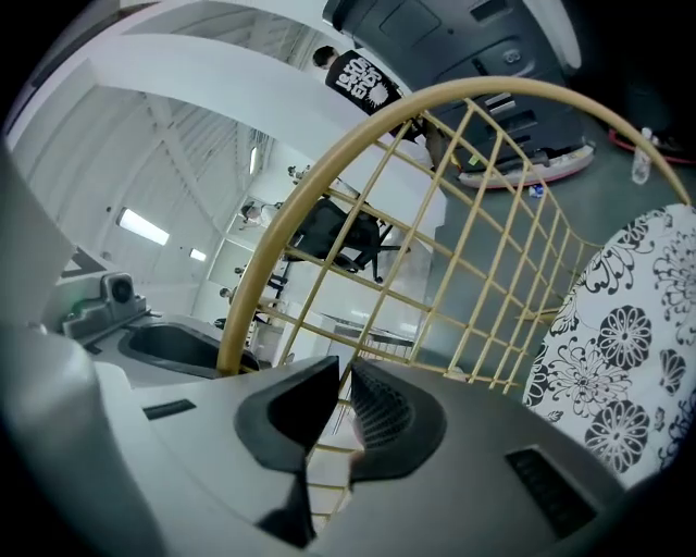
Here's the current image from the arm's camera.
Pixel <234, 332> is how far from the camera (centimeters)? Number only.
7
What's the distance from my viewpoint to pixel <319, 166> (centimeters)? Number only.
9
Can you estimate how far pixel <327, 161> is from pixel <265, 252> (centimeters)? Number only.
7
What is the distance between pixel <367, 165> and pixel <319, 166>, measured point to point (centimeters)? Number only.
55
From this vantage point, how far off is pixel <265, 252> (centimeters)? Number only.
9
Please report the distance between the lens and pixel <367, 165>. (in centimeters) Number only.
51
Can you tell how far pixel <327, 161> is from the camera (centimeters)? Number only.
9
